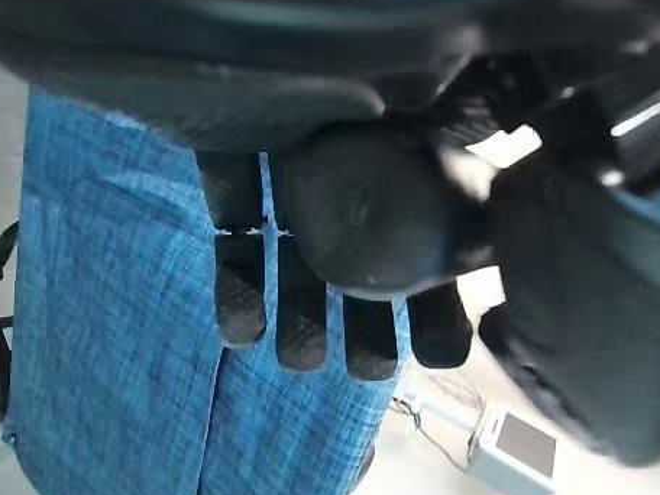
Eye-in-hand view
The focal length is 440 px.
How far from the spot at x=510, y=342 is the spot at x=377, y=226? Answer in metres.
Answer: Around 0.035 metres, point to point.
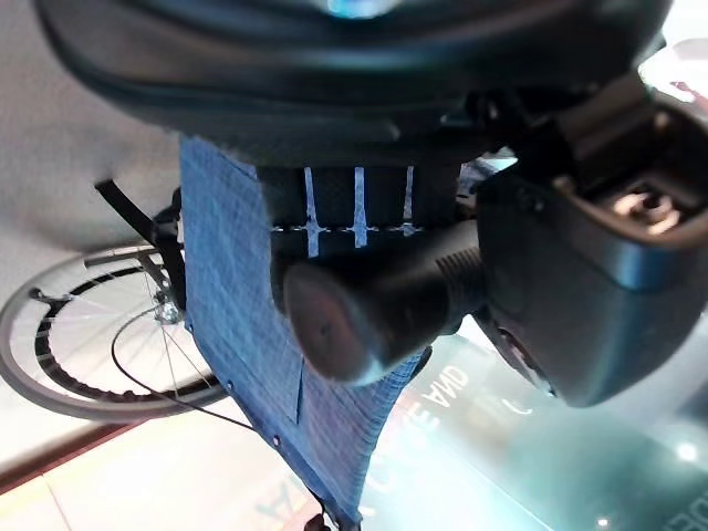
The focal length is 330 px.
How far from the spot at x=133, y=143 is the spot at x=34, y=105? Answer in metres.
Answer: Around 0.155 metres, point to point.
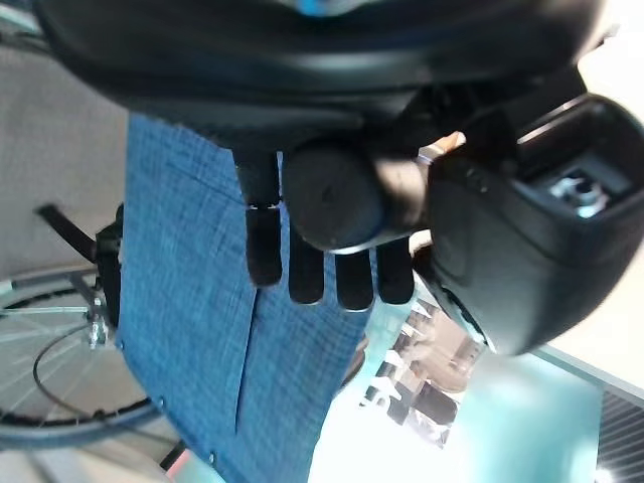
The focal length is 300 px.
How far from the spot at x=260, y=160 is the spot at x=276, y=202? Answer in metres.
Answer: Around 0.023 metres, point to point.
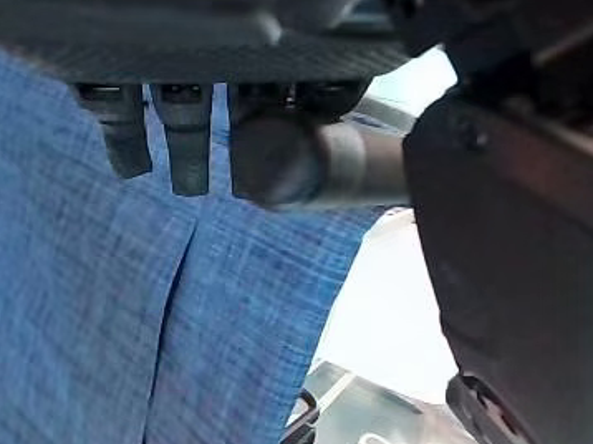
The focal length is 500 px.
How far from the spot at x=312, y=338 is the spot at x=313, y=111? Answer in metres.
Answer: Around 0.183 metres, point to point.
